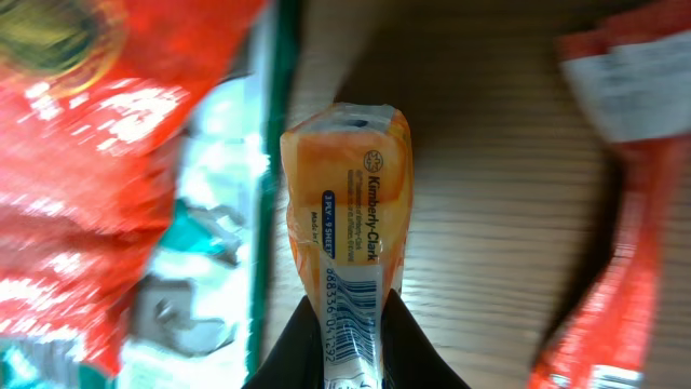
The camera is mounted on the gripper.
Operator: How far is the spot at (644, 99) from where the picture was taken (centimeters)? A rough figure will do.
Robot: 9 centimeters
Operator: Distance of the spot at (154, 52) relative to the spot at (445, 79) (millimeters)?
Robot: 80 millimeters
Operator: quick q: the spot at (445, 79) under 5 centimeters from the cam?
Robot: no
